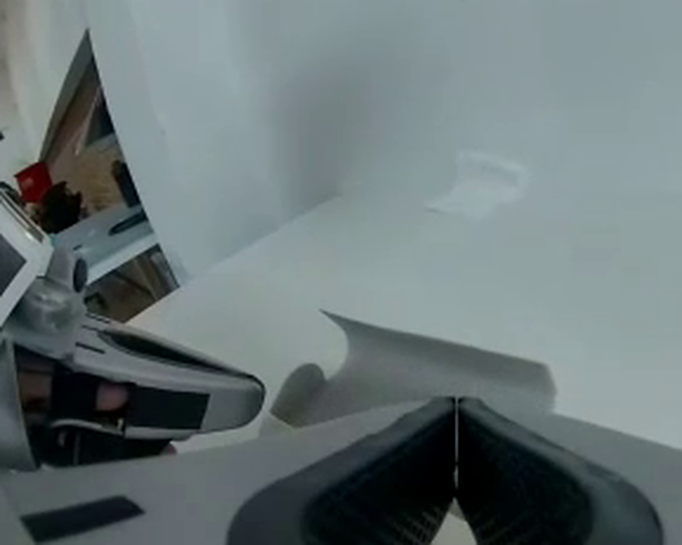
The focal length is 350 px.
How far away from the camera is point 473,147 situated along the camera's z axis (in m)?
0.47

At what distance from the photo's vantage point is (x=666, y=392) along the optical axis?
153mm

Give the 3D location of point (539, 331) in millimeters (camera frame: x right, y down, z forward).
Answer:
(147, 50, 244)

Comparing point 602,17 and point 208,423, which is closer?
point 208,423

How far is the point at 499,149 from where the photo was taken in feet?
1.44

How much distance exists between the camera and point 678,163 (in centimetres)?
27.9

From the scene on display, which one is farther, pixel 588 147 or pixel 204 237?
pixel 204 237

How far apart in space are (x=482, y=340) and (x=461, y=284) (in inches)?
3.30

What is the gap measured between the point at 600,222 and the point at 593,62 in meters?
0.20

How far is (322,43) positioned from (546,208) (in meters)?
0.46

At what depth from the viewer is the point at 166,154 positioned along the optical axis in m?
0.71

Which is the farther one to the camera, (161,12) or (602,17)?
(161,12)

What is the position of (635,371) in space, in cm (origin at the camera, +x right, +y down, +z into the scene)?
(18.2, 7.3, 17.7)

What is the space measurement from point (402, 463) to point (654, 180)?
45.3 centimetres

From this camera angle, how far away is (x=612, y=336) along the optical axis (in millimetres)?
207

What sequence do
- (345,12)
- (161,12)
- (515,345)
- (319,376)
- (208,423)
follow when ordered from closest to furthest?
(208,423), (515,345), (319,376), (345,12), (161,12)

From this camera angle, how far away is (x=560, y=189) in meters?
0.40

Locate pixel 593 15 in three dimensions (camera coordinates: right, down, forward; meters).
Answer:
(0.263, -0.291, 0.266)

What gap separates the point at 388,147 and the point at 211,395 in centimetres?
48.8

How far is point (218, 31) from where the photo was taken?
2.291 feet

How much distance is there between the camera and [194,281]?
0.54 metres

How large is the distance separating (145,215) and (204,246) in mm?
574

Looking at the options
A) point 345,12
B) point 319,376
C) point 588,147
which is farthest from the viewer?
point 345,12
